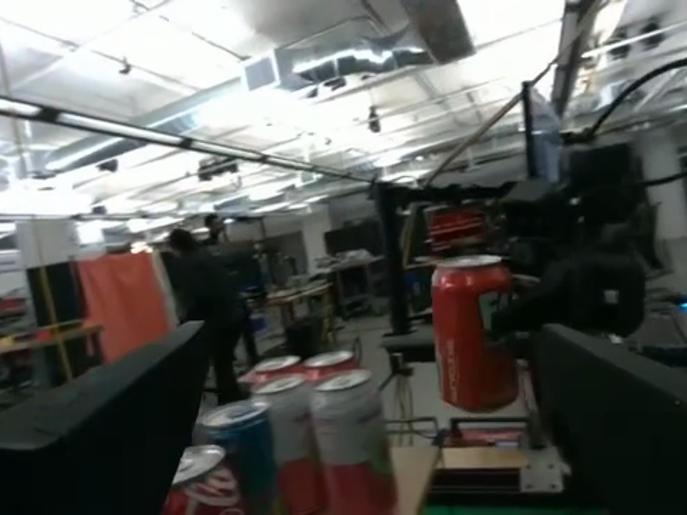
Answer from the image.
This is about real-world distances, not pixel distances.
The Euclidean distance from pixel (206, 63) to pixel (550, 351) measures 4265 mm.
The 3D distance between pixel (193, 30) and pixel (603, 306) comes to 3720 mm.
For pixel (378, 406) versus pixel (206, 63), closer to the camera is pixel (378, 406).
